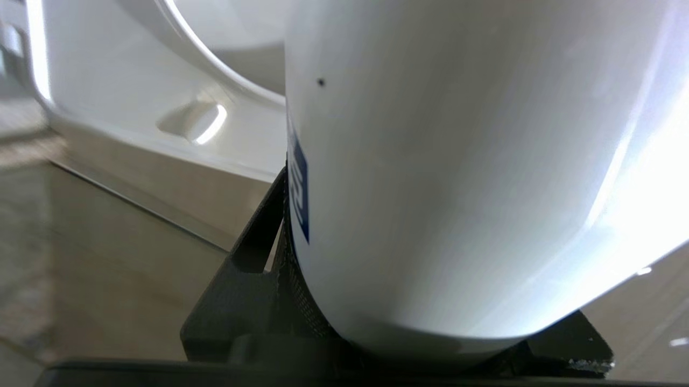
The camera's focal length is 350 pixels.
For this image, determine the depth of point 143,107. About 27.5 centimetres.
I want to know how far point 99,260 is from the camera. About 82.4 centimetres.
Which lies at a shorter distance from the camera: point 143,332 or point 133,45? Point 133,45.
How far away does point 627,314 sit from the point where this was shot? About 54.2 centimetres.
